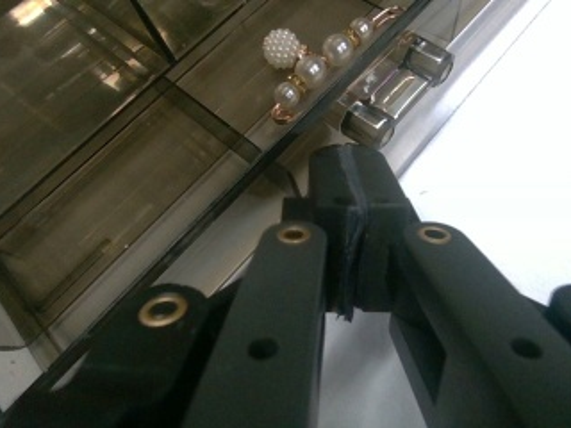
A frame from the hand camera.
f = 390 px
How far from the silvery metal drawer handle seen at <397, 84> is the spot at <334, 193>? I'd say 4.0 cm.
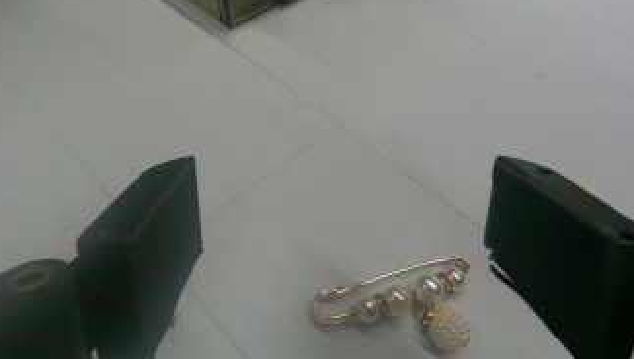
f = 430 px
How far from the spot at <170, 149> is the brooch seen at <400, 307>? I'd say 10.8 cm.
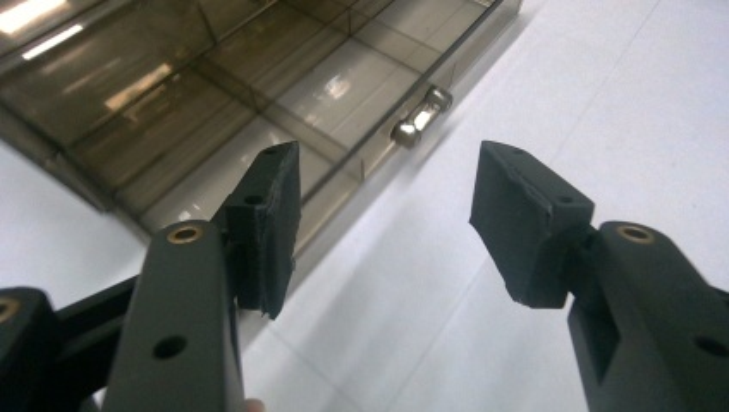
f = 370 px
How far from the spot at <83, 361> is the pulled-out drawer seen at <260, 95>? I'd say 15.0 cm.
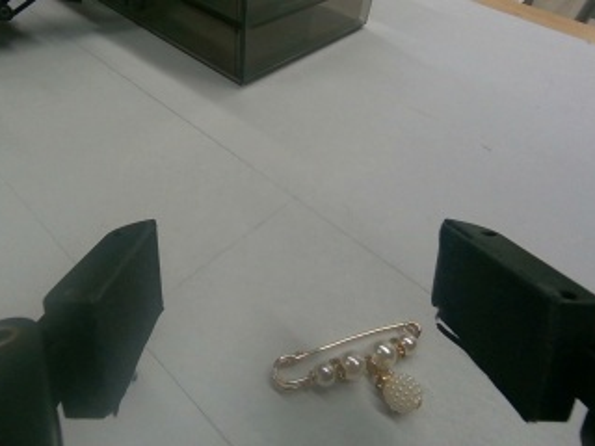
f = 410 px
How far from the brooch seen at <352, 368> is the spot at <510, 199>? I'd say 12.8 cm.
